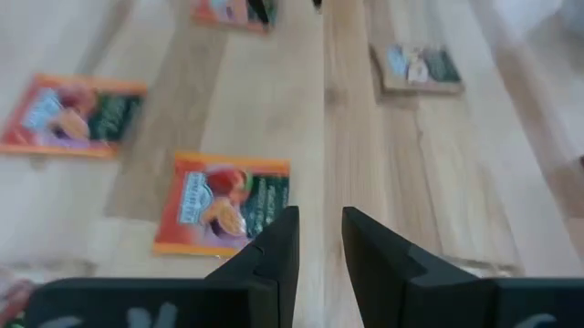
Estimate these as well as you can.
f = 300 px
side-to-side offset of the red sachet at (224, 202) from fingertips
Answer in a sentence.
I need to move sideways to line up with the red sachet at (224, 202), and the move is 53 millimetres to the left.
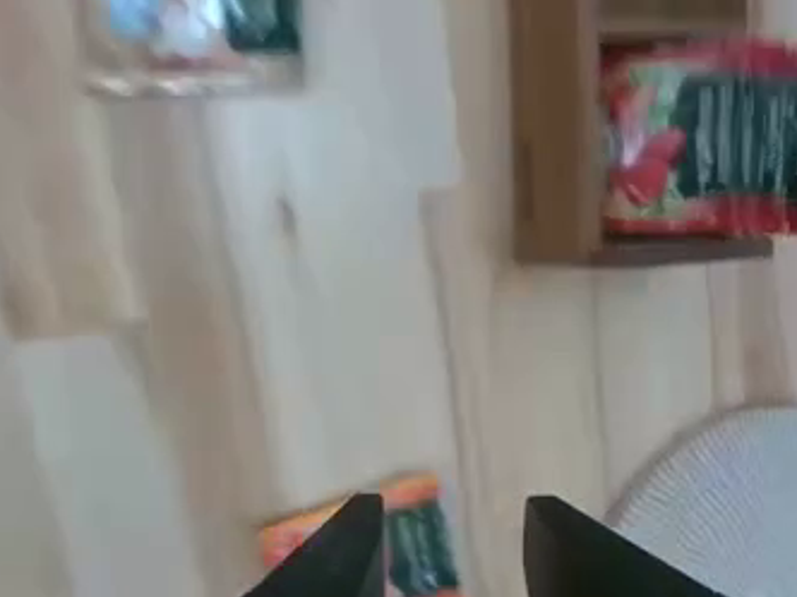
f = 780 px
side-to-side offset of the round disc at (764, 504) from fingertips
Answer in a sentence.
I need to move sideways to line up with the round disc at (764, 504), and the move is 176 millimetres to the right.
